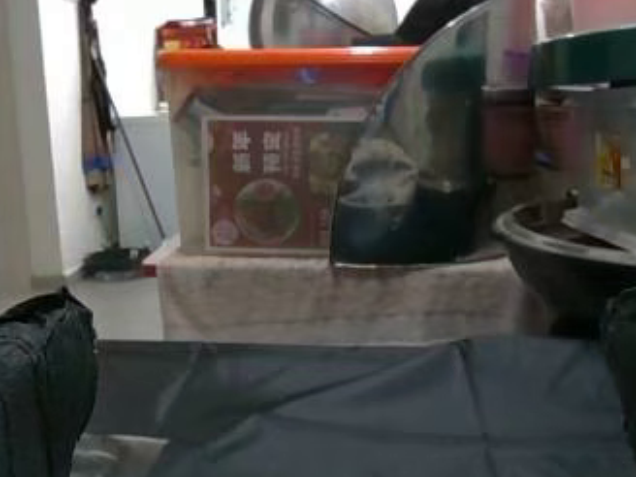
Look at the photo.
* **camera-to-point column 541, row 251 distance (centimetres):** 70.1
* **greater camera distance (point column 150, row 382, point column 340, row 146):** point column 340, row 146
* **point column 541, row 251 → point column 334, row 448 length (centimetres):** 30.8
